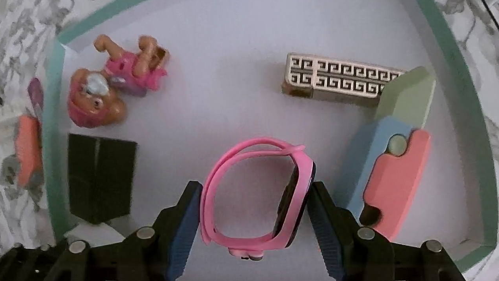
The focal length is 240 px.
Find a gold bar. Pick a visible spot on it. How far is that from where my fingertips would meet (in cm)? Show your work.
Where the fingertips would meet: pixel (254, 189), depth ≈ 12.9 cm
Gold bar: pixel (343, 81), depth ≈ 12.2 cm
Ahead = object depth - fingertip depth = 12.2 - 12.9 = -0.7 cm
Right of the fingertips ≈ 4.7 cm
Down from the fingertips ≈ -5.8 cm
Total distance = sqrt(ahead^2 + right^2 + down^2) = sqrt((-0.7)^2 + 4.7^2 + (-5.8)^2) = 7.5 cm
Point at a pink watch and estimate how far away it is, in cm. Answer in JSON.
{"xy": [260, 196], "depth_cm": 13.1}
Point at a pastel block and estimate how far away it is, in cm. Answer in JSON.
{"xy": [394, 152], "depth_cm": 10.1}
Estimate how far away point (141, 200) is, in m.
0.14
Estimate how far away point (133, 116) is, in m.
0.15
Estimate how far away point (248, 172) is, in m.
0.13
